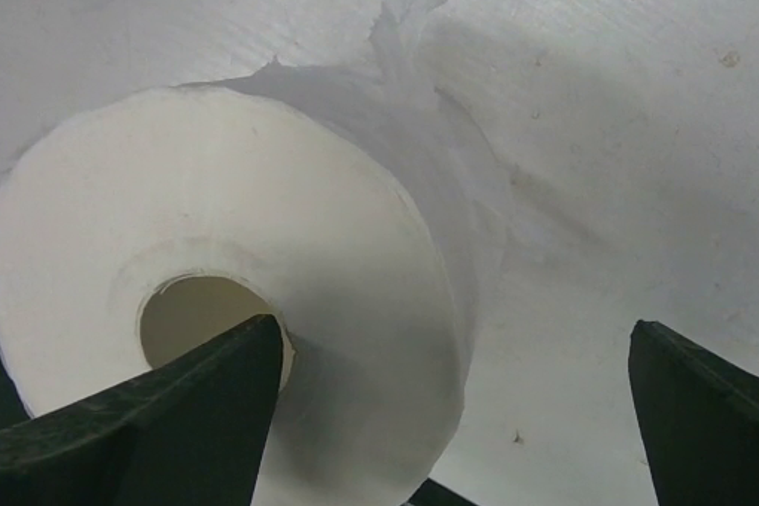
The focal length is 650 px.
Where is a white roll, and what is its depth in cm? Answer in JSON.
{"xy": [289, 182], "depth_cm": 12.7}
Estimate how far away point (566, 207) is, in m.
0.224
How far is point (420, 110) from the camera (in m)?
0.221
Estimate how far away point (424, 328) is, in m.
0.133
